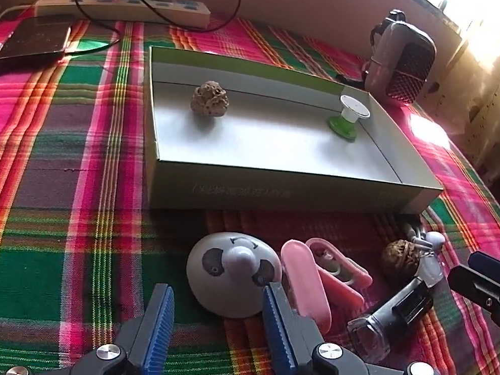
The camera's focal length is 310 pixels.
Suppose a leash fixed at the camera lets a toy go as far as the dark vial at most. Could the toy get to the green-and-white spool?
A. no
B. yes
A. no
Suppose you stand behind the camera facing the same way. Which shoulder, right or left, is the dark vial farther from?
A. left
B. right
A. left
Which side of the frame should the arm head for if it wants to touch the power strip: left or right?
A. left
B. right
A. left
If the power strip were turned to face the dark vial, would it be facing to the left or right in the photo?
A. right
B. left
A. right
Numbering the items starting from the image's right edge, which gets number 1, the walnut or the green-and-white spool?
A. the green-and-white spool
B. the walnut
A. the green-and-white spool
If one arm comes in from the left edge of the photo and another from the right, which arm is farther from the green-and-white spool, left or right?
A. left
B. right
A. left
